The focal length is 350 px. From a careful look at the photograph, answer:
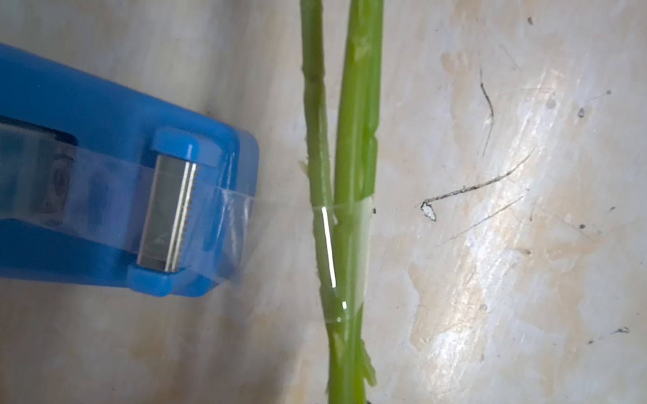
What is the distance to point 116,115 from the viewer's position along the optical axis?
0.303 ft

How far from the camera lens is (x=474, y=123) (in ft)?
0.418

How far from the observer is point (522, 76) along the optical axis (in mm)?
128

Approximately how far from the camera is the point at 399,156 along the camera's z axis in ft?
0.416

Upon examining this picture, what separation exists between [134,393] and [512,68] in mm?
178

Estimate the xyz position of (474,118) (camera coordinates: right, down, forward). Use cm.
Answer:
(5.5, -2.8, 12.7)

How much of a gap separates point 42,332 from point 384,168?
5.35 inches

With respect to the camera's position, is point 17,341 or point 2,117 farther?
point 17,341

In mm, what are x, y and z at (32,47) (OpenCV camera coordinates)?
(-96, -47, 121)

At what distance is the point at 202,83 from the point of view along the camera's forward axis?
12.4 centimetres

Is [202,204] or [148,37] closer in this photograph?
[202,204]

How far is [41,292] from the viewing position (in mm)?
124

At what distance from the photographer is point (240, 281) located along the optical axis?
126 mm

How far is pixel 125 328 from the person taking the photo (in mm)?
125

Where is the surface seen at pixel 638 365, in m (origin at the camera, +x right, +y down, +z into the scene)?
(0.128, 0.062, 0.133)

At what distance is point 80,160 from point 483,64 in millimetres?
129

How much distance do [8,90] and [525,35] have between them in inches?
6.11

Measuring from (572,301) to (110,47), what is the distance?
189 mm

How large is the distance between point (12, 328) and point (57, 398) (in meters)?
0.029

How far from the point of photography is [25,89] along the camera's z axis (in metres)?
0.087
